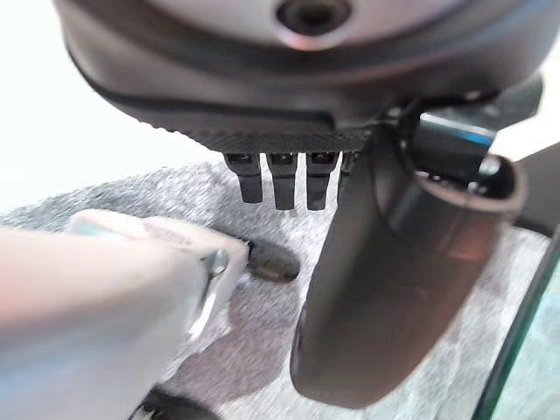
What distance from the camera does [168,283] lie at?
0.14 metres

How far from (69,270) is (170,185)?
409mm

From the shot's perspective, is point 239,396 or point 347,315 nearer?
point 347,315

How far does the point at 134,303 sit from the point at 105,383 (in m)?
0.03

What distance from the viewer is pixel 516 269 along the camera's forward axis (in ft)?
1.96

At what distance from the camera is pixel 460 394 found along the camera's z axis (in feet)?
1.78

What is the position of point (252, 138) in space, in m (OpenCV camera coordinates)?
(-0.012, -0.024, 0.079)

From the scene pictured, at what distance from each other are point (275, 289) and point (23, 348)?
17.09 inches

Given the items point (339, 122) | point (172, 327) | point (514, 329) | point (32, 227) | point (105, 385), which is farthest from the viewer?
point (32, 227)

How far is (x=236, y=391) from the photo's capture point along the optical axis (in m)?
0.46

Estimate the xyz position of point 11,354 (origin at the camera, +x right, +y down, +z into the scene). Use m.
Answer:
(-0.067, 0.032, 0.061)

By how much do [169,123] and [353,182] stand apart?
4.6 centimetres

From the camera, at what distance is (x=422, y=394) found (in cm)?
52.3

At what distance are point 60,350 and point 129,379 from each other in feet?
0.15

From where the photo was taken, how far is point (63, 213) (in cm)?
42.9

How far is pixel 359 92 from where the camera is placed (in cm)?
5.0

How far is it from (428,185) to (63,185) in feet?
1.83

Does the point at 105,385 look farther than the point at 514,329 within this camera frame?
No

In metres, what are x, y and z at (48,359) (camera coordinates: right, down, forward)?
(-0.066, 0.037, 0.070)

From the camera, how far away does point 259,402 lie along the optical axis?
46.1 cm

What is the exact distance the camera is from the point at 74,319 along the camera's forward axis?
8.0cm

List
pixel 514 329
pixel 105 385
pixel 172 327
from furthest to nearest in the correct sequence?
pixel 514 329, pixel 172 327, pixel 105 385

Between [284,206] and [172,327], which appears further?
[284,206]
